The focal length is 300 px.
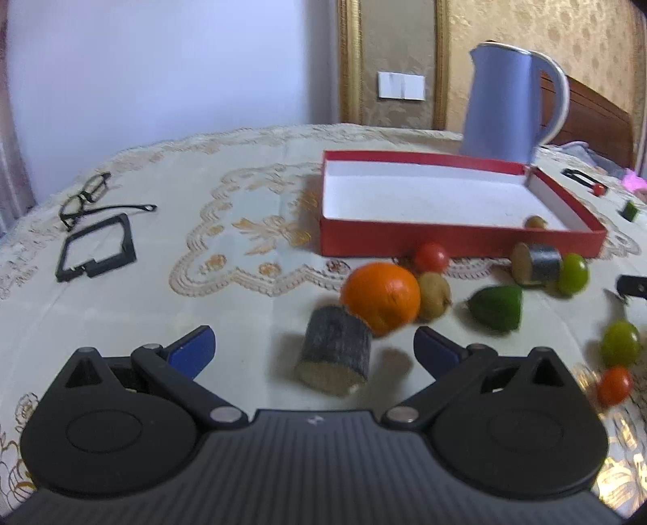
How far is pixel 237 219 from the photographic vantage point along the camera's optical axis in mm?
294

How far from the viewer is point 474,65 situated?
417 mm

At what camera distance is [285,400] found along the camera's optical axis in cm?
13.9

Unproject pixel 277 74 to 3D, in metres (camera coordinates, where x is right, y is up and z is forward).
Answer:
(-0.125, 0.589, 0.845)

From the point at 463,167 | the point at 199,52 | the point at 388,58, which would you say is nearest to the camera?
the point at 463,167

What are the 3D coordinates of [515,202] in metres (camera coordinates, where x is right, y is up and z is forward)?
(0.259, 0.070, 0.325)

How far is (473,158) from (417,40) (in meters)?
0.73

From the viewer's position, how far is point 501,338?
0.532 ft

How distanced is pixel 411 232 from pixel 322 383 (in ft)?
0.43

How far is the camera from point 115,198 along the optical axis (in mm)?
373

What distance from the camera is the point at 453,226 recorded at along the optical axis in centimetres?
21.1

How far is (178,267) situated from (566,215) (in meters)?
0.44

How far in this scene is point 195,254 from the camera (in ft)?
0.81

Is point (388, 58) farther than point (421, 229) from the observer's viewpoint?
Yes

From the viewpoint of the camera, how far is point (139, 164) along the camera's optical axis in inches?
20.02

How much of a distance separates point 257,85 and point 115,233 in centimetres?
77.5

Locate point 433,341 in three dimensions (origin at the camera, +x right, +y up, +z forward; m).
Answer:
(0.048, -0.035, 0.113)

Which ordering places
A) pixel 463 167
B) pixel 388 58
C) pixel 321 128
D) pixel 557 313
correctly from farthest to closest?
pixel 388 58
pixel 321 128
pixel 463 167
pixel 557 313

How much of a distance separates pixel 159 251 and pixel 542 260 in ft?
1.07

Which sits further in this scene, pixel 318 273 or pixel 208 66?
pixel 208 66

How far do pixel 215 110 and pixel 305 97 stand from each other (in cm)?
29.9

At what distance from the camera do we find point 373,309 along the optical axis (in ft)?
0.51
